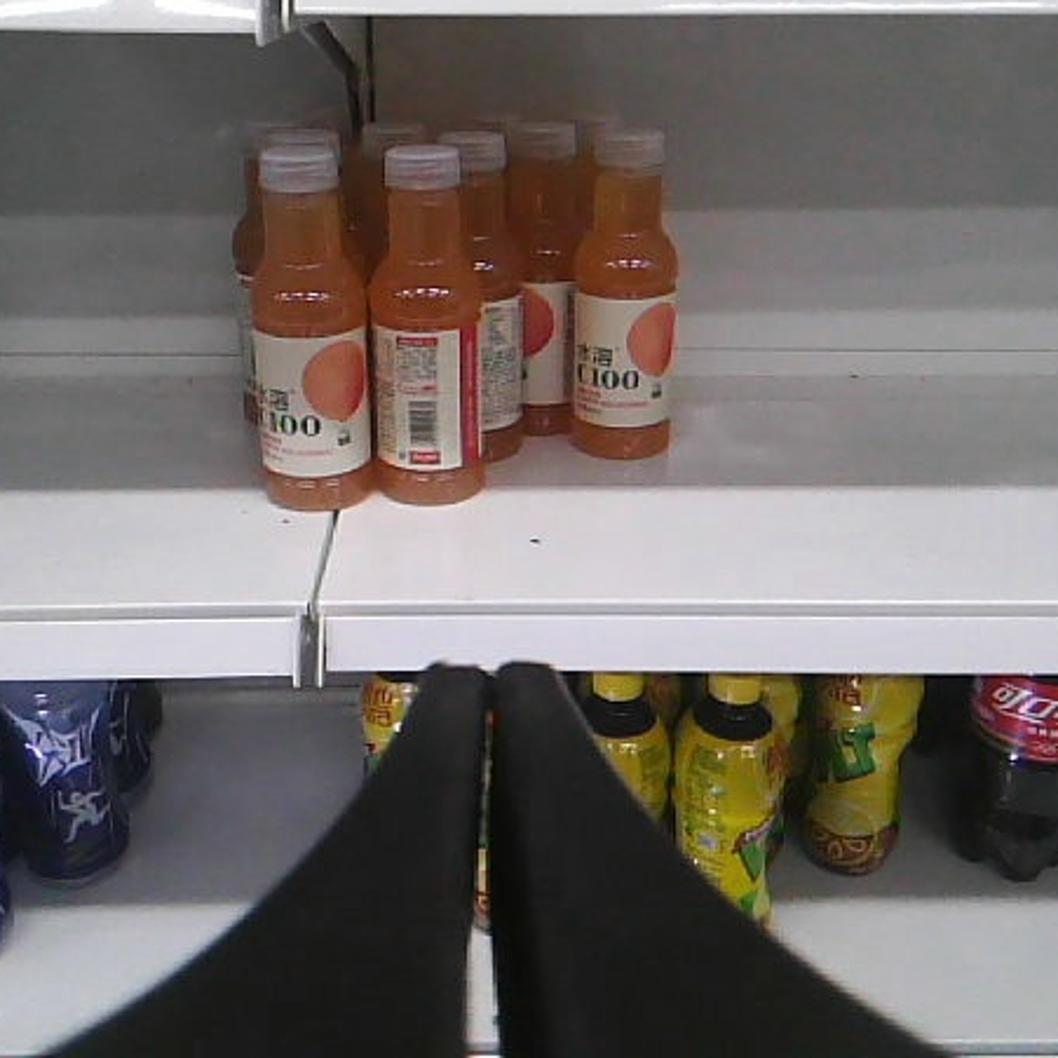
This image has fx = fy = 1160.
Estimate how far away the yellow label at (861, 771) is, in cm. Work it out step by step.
Physical span: about 5.6 cm
Edges: (811, 767), (898, 775)
Span in the image = sqrt((898 - 811)^2 + (775 - 767)^2) = 87 px
Depth = focal length * physical span / span in the image = 1160 * 5.6 / 87 = 74.7 cm
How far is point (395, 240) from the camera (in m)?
0.627
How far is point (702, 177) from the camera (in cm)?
83.0
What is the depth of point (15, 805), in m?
0.776
